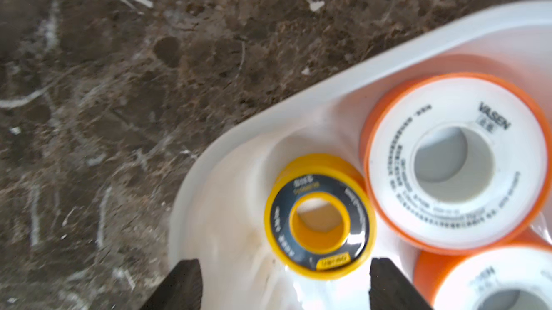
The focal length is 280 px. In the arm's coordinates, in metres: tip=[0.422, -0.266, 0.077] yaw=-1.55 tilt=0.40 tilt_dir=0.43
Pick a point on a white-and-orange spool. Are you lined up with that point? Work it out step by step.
White-and-orange spool: pixel (462, 121)
Going straight down, the gripper lands at: (297, 216)
Error right in the picture ≈ 0.068 m
Error up in the picture ≈ 0.045 m
Picture right, in the arm's axes = (cos(yaw), sin(yaw)) = (cos(-1.55), sin(-1.55)) = (0.021, -1.000)
Picture up, in the arm's axes = (-sin(yaw), cos(yaw)) = (1.000, 0.021)
Move = error right × picture right + error up × picture up = 0.068 × (0.021, -1.000) + 0.045 × (1.000, 0.021) = (0.046, -0.067) m
Target = tip + move = (0.422, -0.266) + (0.046, -0.067) = (0.468, -0.333) m
Length of the move = √(0.046² + (-0.067)²) = 0.081 m
Lined up (within 0.02 m)? 0.081 ≥ 0.02, so no
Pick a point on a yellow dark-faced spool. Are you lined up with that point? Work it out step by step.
Yellow dark-faced spool: pixel (324, 255)
Going straight down, the gripper lands at: (297, 216)
Error right in the picture ≈ 0.013 m
Error up in the picture ≈ -0.018 m
Picture right, in the arm's axes = (cos(yaw), sin(yaw)) = (cos(-1.55), sin(-1.55)) = (0.021, -1.000)
Picture up, in the arm's axes = (-sin(yaw), cos(yaw)) = (1.000, 0.021)
Move = error right × picture right + error up × picture up = 0.013 × (0.021, -1.000) + (-0.018) × (1.000, 0.021) = (-0.018, -0.013) m
Target = tip + move = (0.422, -0.266) + (-0.018, -0.013) = (0.404, -0.279) m
Length of the move = √((-0.018)² + (-0.013)²) = 0.022 m
Lined up (within 0.02 m)? 0.022 ≥ 0.02, so no
